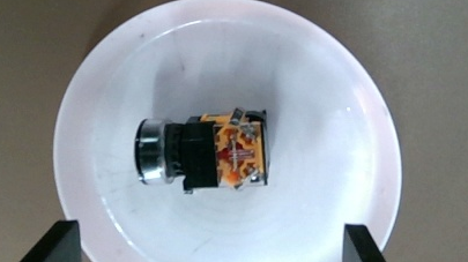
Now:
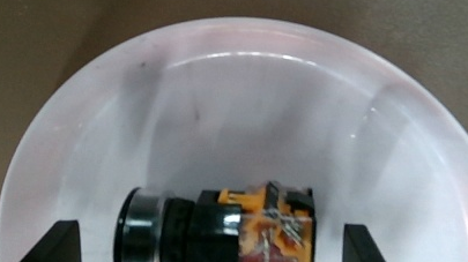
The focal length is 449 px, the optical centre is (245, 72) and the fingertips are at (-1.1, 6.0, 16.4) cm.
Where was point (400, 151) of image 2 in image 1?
[319, 79]
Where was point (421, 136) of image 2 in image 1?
[332, 69]
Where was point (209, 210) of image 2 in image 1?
[195, 126]
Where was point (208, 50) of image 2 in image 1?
[185, 20]
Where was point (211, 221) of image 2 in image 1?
[196, 133]
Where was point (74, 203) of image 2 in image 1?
[104, 136]
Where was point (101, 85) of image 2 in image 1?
[114, 53]
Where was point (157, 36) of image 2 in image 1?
[150, 14]
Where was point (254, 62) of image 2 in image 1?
[217, 26]
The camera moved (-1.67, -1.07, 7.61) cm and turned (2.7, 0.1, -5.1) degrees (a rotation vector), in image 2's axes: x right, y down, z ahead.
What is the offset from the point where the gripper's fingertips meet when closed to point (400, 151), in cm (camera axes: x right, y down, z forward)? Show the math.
Same point in image 1: (319, 79)
Lens distortion: small
Without the rotation = (319, 79) rotated by (-2.7, -0.1, 5.1) degrees = (316, 107)
Disparity in x = 316 - 400 = -84 px
Pixels from centre = 316 - 245 = 71 px
Depth = (focal length * move right - pixels from centre * move ahead) / disparity = (449 * (-1.67) - 71 * 7.61) / (-84) = (-749.83 - 540.31) / (-84) = -1290.14 / (-84) = 15.4 cm
Right of the camera = (x - centre x) * depth / focal length = (400 - 245) * 15.4 / 449 = 5.3 cm
Down from the camera = (y - centre y) * depth / focal length = (151 - 72) * 15.4 / 449 = 2.7 cm
Offset = (right, down, depth) - fingertips = (5.3, 2.7, 15.4) - (-1.1, 6.0, 16.4) = (6.4, -3.3, -1.0) cm
Between the fingers? no
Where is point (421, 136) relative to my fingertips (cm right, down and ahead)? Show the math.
Same point in image 1: (332, 69)
Lens distortion: small
Without the rotation = (332, 69) rotated by (-2.7, -0.1, 5.1) degrees = (330, 98)
Disparity in x = 330 - 421 = -91 px
Pixels from centre = 330 - 245 = 85 px
Depth = (focal length * move right - pixels from centre * move ahead) / disparity = (449 * (-1.67) - 85 * 7.61) / (-91) = (-749.83 - 646.85) / (-91) = -1396.68 / (-91) = 15.3 cm
Right of the camera = (x - centre x) * depth / focal length = (421 - 245) * 15.3 / 449 = 6.0 cm
Down from the camera = (y - centre y) * depth / focal length = (136 - 72) * 15.3 / 449 = 2.2 cm
Offset = (right, down, depth) - fingertips = (6.0, 2.2, 15.3) - (-1.1, 6.0, 16.4) = (7.1, -3.8, -1.1) cm
Between the fingers? no
